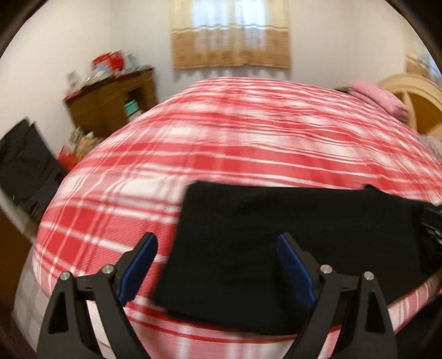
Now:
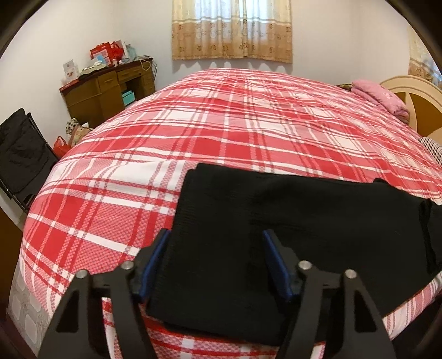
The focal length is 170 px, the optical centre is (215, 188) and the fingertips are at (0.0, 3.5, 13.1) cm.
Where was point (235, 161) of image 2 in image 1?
[232, 175]
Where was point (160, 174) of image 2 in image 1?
[164, 188]
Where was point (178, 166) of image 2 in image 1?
[180, 181]
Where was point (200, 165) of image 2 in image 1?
[198, 182]
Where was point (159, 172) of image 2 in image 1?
[163, 186]
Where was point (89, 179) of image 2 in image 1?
[101, 193]
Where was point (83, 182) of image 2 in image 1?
[95, 196]
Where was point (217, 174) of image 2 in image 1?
[213, 190]
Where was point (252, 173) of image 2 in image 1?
[246, 187]
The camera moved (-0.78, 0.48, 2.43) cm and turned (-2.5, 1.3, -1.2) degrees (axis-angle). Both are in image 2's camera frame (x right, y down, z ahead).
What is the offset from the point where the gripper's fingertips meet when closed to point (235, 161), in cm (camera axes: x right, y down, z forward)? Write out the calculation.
Match in image 1: (232, 175)
Lens distortion: small
Corrected for the turn = (232, 175) rotated by (2.5, -1.3, 1.2) degrees = (229, 168)
Disparity in y = 168 - 161 = 7 px, too small to triangulate
Estimated depth ≈ 18.6 cm
Right of the camera = (x - centre x) · depth / focal length = (235 - 215) · 18.6 / 170 = 2.2 cm
Down from the camera = (y - centre y) · depth / focal length = (161 - 188) · 18.6 / 170 = -3.0 cm
Offset = (right, down, depth) - fingertips = (2.2, -3.0, 18.6) - (0.0, 3.5, 13.1) = (2.2, -6.5, 5.5) cm
If I closed now, would that point be between the fingertips? no
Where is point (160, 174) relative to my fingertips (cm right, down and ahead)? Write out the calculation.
Match in image 1: (164, 188)
Lens distortion: small
Corrected for the turn = (164, 188) rotated by (2.5, -1.3, 1.2) degrees = (160, 179)
Disparity in y = 179 - 174 = 5 px, too small to triangulate
Estimated depth ≈ 15.5 cm
Right of the camera ≈ -5.2 cm
Down from the camera ≈ -1.4 cm
Offset = (right, down, depth) - fingertips = (-5.2, -1.4, 15.5) - (0.0, 3.5, 13.1) = (-5.2, -4.9, 2.4) cm
If I closed now, would that point be between the fingertips? no
